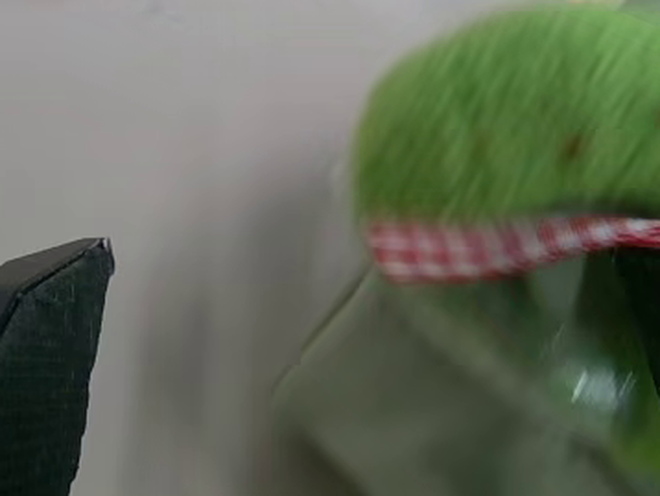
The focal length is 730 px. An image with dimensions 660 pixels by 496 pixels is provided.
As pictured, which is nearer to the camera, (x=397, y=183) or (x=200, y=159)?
(x=397, y=183)

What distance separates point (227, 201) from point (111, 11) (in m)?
0.103

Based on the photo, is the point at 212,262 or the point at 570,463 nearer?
the point at 570,463

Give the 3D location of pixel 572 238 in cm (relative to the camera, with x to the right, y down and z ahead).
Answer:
(3.0, -0.1, 9.3)

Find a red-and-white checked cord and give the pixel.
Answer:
[577,236]

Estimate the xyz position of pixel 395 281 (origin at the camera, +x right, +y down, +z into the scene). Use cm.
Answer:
(0.9, 0.4, 9.9)

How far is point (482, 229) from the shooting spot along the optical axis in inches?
3.75

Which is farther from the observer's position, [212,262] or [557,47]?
[212,262]

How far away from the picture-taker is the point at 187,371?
0.186 m

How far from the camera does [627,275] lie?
10.1 centimetres

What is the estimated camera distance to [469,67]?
0.307 feet

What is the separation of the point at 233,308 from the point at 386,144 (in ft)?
0.392

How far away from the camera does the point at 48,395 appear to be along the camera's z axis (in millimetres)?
79

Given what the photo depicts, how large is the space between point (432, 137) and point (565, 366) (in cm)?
3.9

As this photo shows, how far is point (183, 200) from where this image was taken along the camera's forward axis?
22.7cm

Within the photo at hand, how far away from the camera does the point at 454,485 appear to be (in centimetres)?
14.6

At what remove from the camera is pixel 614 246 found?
0.101m

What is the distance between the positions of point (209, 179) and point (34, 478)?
170 mm
